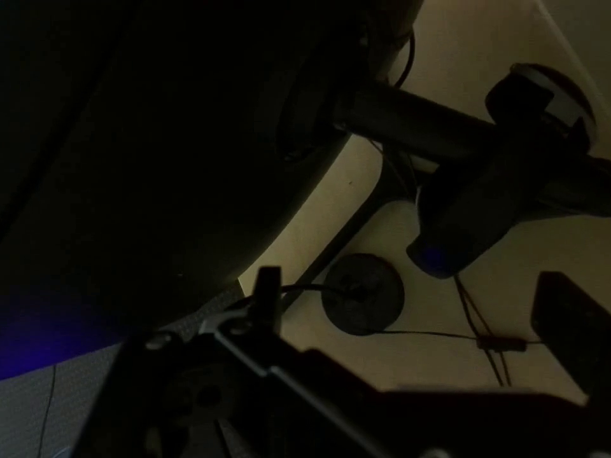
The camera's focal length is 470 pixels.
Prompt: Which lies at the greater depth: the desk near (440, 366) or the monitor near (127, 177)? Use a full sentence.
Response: Seen from the camera, of the desk near (440, 366) and the monitor near (127, 177) the further one is the desk.

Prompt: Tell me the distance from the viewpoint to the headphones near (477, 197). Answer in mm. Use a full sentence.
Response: Relative to the camera, the headphones near (477, 197) sits at a depth of 339 millimetres.

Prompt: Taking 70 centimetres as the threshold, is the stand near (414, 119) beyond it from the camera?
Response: nope

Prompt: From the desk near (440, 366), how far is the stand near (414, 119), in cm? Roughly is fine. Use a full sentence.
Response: Going straight from the desk near (440, 366) to the stand near (414, 119) covers 42 centimetres.

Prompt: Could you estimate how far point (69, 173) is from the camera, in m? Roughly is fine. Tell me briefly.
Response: In camera coordinates, point (69, 173) has a depth of 0.27 metres.

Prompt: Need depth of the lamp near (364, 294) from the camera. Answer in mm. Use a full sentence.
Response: The lamp near (364, 294) has a depth from the camera of 677 millimetres.

